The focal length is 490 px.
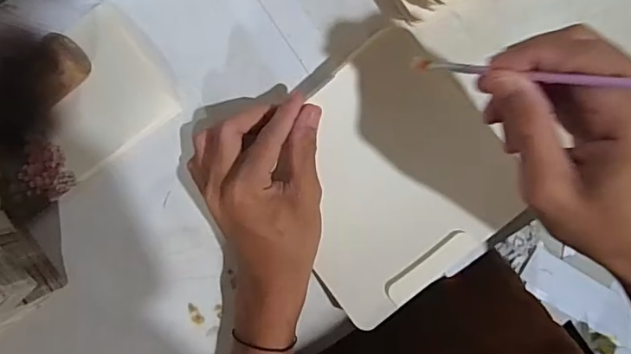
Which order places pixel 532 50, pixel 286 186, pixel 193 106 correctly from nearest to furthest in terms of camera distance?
pixel 532 50 < pixel 286 186 < pixel 193 106

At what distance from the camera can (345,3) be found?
1.245ft

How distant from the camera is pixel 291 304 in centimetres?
35.1

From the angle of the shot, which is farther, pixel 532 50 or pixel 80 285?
pixel 80 285

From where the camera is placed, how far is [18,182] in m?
0.389

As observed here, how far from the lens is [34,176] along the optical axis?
390 mm

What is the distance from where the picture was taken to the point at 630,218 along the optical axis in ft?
0.776

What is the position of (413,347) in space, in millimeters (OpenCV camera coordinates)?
(90, 157, 462)

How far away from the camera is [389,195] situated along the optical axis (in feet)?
1.220

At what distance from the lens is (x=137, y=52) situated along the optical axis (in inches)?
15.17

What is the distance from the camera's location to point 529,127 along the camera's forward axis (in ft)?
0.799

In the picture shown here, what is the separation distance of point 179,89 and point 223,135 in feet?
0.245

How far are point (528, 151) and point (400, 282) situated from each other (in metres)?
0.156

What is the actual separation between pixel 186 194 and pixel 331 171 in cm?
12.0

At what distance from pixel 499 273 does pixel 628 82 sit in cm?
32.7

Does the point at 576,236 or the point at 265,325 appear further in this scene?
the point at 265,325

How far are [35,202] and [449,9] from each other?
0.362 metres

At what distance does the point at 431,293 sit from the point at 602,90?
0.952 feet

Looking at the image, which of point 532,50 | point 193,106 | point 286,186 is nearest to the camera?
point 532,50

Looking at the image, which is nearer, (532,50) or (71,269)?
(532,50)

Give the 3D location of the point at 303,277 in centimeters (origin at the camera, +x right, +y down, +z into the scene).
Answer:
(-0.9, 7.2, 35.4)

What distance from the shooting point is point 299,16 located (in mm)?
379

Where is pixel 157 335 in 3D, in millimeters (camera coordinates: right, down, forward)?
(-131, 131, 404)
